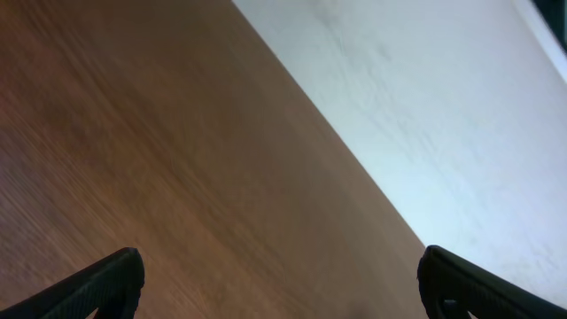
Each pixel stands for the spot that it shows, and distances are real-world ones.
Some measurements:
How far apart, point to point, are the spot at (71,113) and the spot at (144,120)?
Straight-line distance, the spot at (71,113) to the spot at (144,120): 6.0 centimeters.

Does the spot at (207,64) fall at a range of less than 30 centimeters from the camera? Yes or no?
no

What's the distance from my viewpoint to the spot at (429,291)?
Looking through the camera, the spot at (429,291) is about 8.9 centimeters away.

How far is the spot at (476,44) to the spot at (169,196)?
Taking depth into account, the spot at (476,44) and the spot at (169,196) are 54.3 centimeters apart.

